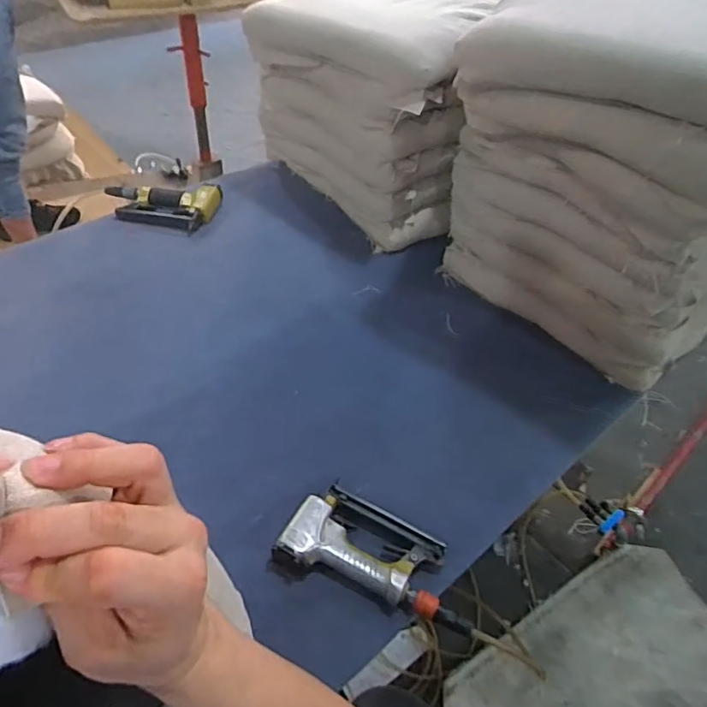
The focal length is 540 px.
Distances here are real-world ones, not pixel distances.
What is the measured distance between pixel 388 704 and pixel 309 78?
3.504ft

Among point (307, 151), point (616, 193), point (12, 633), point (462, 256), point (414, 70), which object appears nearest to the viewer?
point (12, 633)

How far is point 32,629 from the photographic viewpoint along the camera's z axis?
0.818 ft

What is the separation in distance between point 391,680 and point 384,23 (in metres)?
1.347

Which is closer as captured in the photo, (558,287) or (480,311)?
(558,287)

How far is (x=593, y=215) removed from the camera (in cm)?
83.3

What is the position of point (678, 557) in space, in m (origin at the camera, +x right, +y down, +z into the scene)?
(1.090, 0.685, 1.827)

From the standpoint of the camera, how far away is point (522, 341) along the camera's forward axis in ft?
3.525

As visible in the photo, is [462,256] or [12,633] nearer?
[12,633]

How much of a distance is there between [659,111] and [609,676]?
1215 mm

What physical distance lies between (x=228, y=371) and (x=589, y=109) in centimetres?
64.4

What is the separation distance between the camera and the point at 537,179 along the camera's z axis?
89.3 centimetres

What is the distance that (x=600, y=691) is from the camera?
1236 millimetres

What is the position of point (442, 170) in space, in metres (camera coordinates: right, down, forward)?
(0.180, -0.368, 1.097)

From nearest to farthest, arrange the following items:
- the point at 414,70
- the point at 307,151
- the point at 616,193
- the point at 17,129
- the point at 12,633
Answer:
the point at 12,633, the point at 616,193, the point at 414,70, the point at 307,151, the point at 17,129

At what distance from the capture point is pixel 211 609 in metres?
0.342

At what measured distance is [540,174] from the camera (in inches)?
34.59

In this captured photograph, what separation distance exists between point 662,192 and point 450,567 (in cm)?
56.3

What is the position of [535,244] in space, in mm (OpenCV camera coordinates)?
(325, -195, 975)

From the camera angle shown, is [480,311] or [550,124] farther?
[480,311]

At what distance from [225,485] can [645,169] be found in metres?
0.697

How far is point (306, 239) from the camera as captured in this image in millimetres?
1176

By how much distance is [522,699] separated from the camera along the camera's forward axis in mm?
1243
